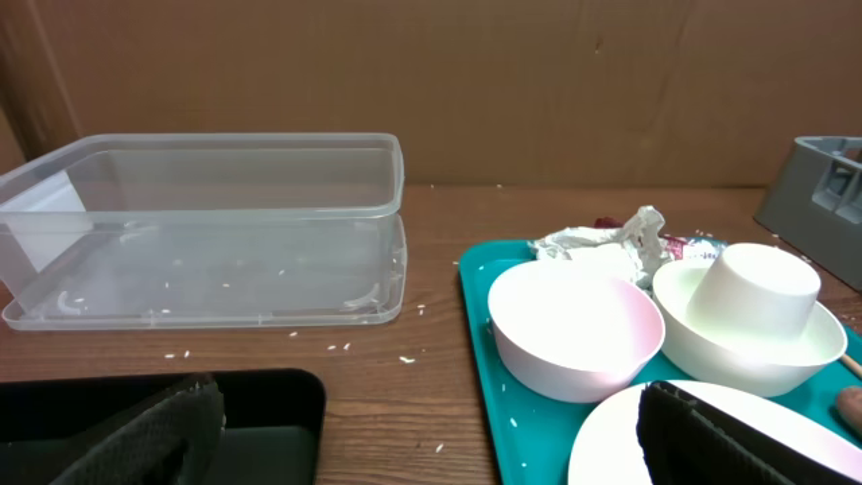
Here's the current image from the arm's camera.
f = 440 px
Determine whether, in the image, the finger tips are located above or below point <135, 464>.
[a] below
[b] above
[b] above

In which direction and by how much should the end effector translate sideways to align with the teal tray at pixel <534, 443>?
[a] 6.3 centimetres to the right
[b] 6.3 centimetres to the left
[a] 6.3 centimetres to the right

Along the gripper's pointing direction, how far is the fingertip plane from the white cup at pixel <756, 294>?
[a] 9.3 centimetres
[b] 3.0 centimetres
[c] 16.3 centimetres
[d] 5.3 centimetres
[c] 16.3 centimetres

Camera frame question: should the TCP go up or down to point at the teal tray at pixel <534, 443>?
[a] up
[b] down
[b] down

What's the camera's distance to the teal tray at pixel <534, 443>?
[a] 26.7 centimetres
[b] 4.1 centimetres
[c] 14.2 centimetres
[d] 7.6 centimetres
[a] 26.7 centimetres

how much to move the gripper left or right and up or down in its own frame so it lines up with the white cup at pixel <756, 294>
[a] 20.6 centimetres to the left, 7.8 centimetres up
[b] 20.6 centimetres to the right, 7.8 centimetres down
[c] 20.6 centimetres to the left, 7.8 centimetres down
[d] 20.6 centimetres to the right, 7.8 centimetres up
[b] 20.6 centimetres to the right, 7.8 centimetres down

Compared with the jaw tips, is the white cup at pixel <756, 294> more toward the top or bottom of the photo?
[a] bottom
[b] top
[b] top

